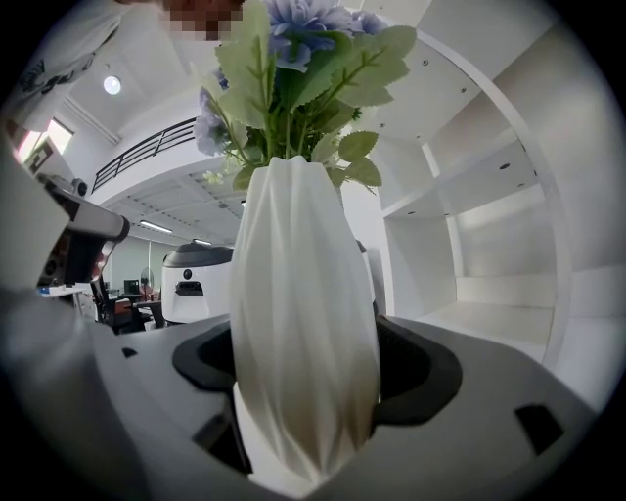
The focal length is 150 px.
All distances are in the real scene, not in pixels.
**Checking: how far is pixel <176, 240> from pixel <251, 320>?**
5.650 m.

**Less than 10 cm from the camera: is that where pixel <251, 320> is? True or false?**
True.

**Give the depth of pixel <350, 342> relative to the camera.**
0.060 m.

